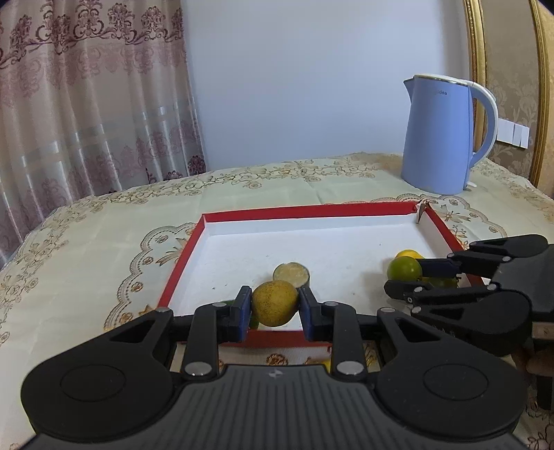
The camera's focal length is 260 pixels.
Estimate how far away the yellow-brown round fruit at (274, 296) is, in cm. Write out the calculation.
Real size ≈ 2.6 cm
Edges: (274, 280), (275, 326)
Apparent size = √((275 − 274)² + (326 − 280)²) = 46 px
Depth = focal length × real size / apparent size = 260 × 2.6 / 46 = 14.7 cm
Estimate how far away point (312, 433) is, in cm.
4.0
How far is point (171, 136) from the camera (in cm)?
110.3
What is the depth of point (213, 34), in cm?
93.0
